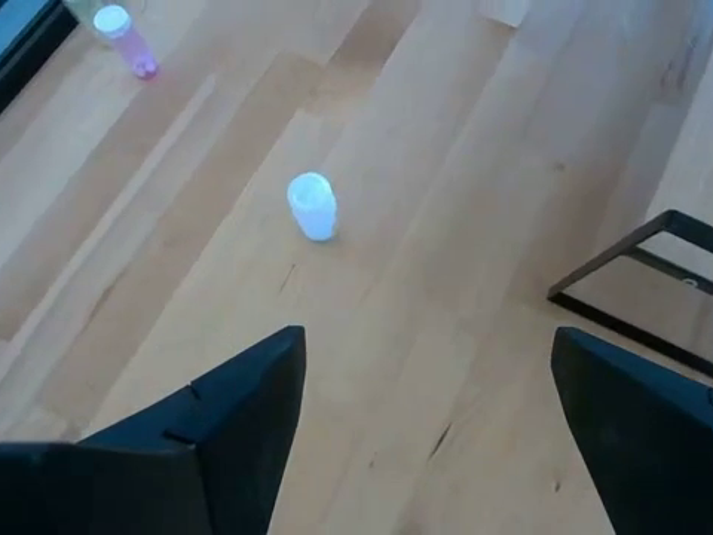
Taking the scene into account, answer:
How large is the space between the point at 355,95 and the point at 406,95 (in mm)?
46

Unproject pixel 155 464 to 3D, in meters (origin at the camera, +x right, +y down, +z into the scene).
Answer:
(-0.021, 0.021, 0.052)

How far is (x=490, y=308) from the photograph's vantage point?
378mm

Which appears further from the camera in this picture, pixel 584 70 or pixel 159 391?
pixel 584 70

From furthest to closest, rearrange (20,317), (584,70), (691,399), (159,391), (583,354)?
(584,70) > (20,317) > (159,391) > (583,354) > (691,399)

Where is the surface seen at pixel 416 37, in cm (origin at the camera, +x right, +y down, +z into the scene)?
(5.8, -22.0, 45.9)

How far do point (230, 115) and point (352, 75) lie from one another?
11.8 centimetres

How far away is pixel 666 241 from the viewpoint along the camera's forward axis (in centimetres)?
21.5

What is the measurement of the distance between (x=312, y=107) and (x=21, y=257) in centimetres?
27.9

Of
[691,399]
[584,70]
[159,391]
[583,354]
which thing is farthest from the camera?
[584,70]

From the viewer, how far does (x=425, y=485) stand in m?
0.34

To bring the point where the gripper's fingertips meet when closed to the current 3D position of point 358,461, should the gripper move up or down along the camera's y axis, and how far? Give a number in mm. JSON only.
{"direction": "down", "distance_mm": 122}

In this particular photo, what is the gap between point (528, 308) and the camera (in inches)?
14.77

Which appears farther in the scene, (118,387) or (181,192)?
(181,192)

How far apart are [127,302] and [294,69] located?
25.7 centimetres

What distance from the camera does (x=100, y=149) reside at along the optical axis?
1.454ft

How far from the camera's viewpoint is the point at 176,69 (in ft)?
1.52

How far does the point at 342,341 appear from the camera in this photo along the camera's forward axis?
1.240 feet

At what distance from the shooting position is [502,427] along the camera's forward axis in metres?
0.35

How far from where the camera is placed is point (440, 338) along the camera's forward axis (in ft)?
1.22

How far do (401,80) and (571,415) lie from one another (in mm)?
407

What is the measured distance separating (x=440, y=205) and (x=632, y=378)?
338 millimetres

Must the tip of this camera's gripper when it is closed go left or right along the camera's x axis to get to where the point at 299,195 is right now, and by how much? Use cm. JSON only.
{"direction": "left", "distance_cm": 5.7}

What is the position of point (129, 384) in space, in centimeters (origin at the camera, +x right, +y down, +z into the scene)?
(-17.5, 9.0, 37.9)

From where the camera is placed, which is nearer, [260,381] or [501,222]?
[260,381]

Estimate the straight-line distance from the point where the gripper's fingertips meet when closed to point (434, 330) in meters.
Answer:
0.27

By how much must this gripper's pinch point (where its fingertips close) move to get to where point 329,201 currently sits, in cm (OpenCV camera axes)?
(-3.6, -6.8, 24.5)
